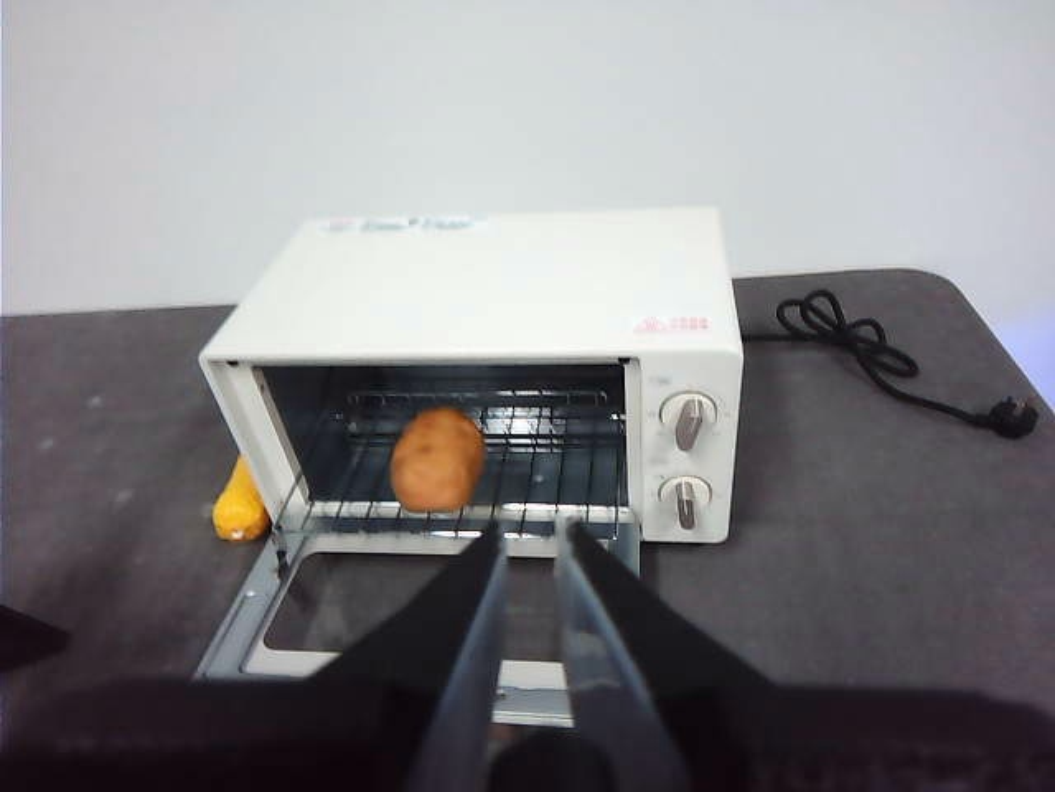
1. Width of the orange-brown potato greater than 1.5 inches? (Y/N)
Y
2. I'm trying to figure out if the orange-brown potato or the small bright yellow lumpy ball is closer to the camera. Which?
the orange-brown potato
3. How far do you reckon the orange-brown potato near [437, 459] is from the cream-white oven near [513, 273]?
around 6.0 inches
